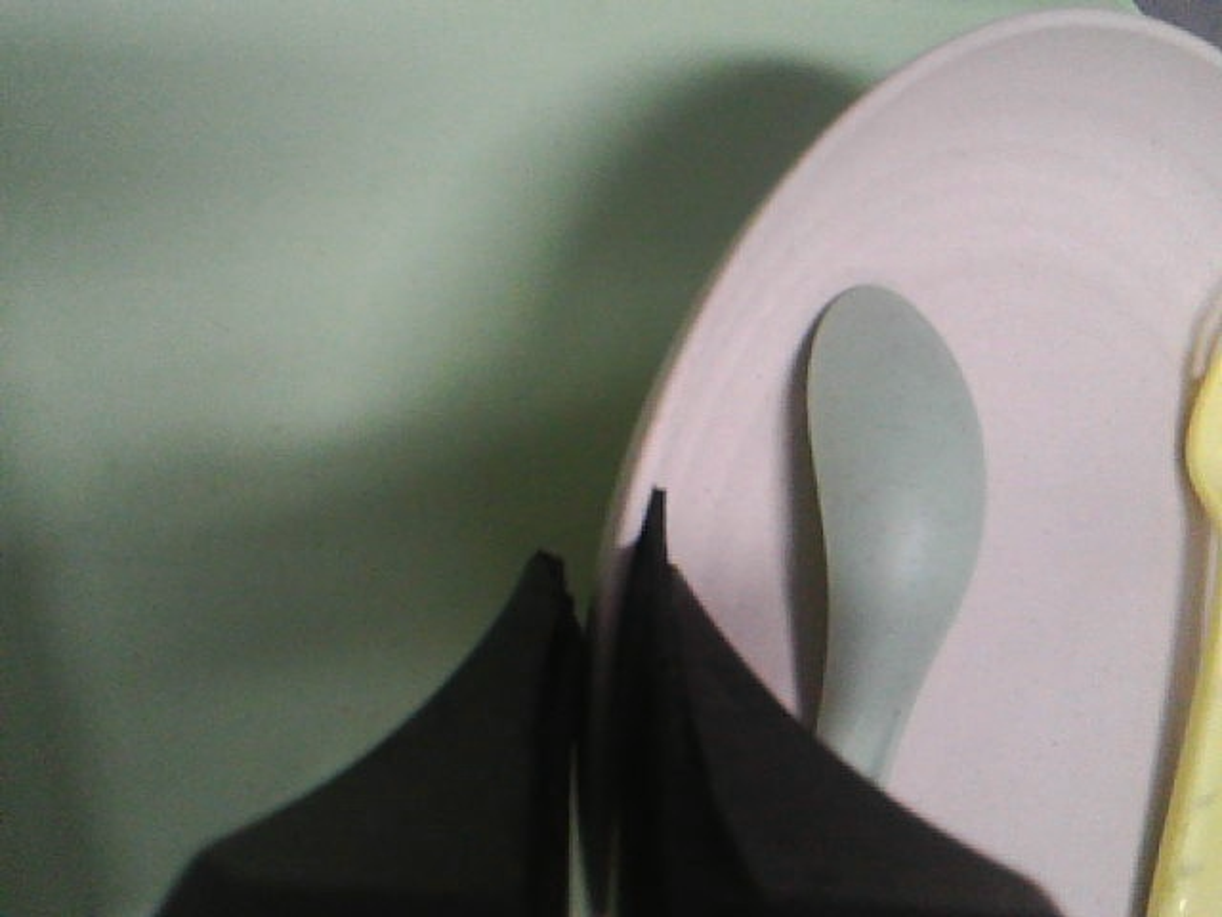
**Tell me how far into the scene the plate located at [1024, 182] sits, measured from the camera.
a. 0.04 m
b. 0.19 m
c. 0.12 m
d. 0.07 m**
b

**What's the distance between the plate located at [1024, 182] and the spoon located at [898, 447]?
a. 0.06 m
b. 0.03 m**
a

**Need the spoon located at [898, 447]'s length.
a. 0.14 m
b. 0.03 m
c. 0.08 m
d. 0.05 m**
c

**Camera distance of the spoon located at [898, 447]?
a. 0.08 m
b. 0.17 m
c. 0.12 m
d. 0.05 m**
b

